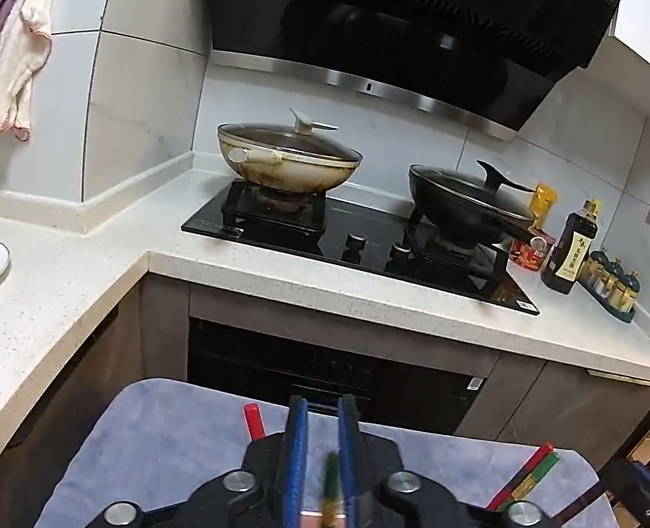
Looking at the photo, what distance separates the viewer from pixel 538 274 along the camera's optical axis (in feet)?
3.394

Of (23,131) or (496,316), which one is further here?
(496,316)

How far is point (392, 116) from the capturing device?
1.063 metres

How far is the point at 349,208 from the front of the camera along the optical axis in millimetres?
1067

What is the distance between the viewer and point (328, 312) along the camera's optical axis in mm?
653

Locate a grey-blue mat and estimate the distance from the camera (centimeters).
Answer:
(170, 450), 35.5 centimeters

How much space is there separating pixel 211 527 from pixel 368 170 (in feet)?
3.711

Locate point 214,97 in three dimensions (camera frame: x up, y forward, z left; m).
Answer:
(0.499, 1.049, 0.323)

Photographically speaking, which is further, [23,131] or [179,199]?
[179,199]

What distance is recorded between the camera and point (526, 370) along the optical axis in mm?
700

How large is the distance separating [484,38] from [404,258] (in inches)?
23.34

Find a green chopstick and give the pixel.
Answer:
(327,527)

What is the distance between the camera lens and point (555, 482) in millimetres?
403

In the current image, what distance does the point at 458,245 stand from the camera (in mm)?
894

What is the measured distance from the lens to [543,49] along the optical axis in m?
0.711

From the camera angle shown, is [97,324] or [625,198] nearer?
[97,324]

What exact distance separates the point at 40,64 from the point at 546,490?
1.010m

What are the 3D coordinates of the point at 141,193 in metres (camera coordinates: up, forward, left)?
(0.166, 0.801, 0.409)

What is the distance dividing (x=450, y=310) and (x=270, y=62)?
2.588 feet

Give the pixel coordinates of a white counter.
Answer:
(4,337)
